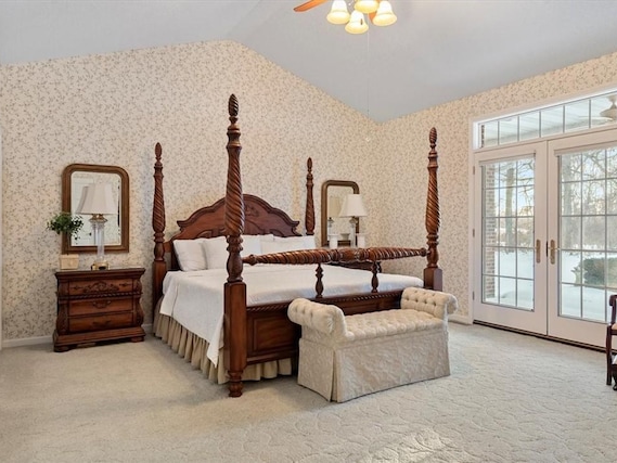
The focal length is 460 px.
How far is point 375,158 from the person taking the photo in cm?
671

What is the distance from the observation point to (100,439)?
247cm

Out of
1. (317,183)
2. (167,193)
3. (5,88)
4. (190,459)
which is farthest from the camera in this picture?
(317,183)

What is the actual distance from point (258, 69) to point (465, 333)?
4.00 meters

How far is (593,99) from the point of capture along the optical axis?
426 centimetres

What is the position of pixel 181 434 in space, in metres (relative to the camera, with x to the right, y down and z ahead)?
(-0.70, 1.12, 2.53)

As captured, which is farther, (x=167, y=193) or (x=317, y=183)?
(x=317, y=183)

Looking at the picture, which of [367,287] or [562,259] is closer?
[367,287]

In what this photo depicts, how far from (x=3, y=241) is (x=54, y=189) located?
26.6 inches

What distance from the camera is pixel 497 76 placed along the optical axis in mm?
4848

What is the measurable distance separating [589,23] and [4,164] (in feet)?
17.6

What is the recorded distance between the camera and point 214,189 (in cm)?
550

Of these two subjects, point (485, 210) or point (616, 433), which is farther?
point (485, 210)

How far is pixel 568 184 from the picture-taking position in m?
4.48

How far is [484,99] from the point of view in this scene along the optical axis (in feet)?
17.1

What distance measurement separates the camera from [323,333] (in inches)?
120

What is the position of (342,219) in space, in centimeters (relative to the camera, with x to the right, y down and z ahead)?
(47, -17, 643)

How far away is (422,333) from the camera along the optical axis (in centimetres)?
337

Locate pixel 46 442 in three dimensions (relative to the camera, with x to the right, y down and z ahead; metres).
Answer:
(-1.39, 1.12, 2.44)

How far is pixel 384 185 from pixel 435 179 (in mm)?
2500

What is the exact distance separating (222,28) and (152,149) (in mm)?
1556

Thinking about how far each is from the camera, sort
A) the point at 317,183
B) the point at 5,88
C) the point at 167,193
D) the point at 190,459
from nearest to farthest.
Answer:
the point at 190,459 → the point at 5,88 → the point at 167,193 → the point at 317,183

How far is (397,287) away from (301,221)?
2417 mm
